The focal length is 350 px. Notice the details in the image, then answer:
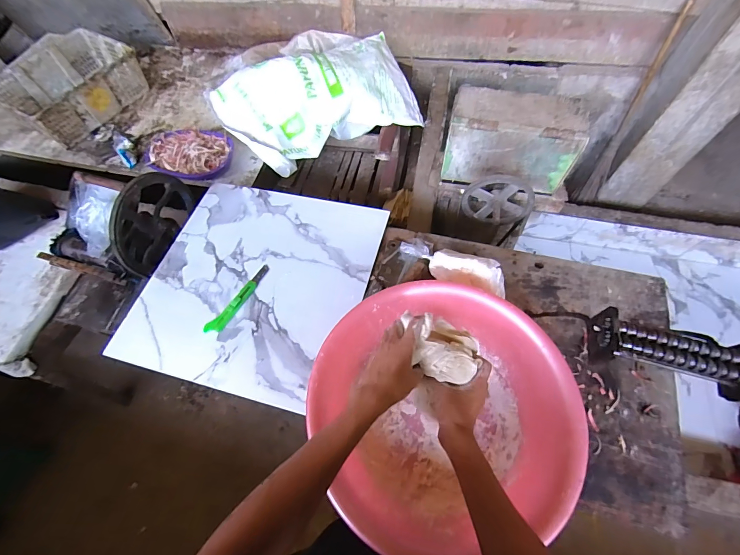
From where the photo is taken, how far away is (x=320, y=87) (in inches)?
46.59

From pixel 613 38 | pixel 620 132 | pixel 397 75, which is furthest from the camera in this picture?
pixel 620 132

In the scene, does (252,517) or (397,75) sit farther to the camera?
(397,75)

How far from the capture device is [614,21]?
1.405m

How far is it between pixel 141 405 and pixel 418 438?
4.664 ft

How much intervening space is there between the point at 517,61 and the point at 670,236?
1.086 meters

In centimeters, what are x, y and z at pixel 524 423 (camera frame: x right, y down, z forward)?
(26.5, 25.1, 60.5)

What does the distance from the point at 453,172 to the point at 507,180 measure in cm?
19.0

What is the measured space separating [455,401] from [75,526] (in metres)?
1.792

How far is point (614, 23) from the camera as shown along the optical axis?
1410 mm

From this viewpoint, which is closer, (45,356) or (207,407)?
(45,356)

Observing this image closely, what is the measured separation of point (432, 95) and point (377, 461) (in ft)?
4.547

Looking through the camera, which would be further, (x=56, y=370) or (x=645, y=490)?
(x=56, y=370)

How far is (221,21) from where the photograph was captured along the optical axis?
1598mm

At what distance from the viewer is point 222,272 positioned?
31.88 inches

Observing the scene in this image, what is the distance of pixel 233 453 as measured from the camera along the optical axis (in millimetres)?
1447

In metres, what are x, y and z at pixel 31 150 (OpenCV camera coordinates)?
(-1.411, -0.529, 1.465)

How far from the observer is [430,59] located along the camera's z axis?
63.19 inches

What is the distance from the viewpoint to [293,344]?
712mm

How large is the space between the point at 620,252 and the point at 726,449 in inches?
35.35

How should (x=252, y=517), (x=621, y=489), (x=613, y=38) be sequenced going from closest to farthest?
1. (x=252, y=517)
2. (x=621, y=489)
3. (x=613, y=38)

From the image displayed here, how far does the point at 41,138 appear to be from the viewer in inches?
56.74

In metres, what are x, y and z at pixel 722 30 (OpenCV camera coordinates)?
(1.219, -0.853, 1.214)
